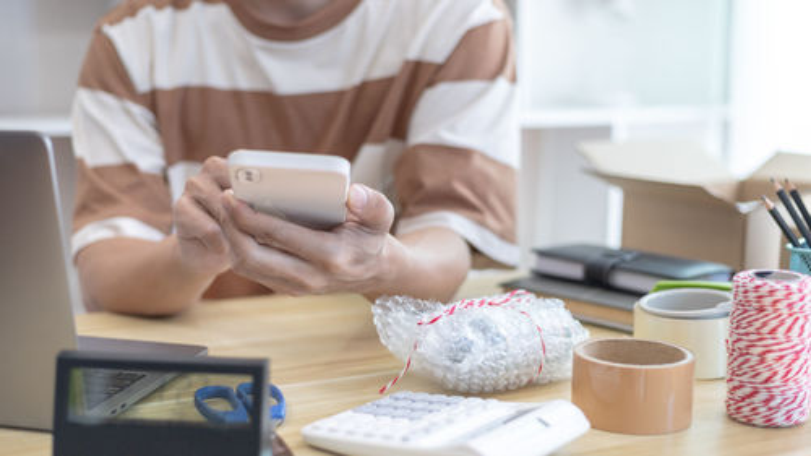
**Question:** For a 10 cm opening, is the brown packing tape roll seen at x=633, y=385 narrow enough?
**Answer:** Yes

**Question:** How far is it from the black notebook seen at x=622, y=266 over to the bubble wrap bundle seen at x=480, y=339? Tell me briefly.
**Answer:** 27.5 cm or so.

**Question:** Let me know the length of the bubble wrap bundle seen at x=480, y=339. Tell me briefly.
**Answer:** close to 15.5 cm

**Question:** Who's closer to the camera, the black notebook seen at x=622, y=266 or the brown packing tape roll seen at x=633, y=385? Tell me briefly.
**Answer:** I'd say the brown packing tape roll.

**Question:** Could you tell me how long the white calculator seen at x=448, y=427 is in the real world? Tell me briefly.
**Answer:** close to 18.9 cm

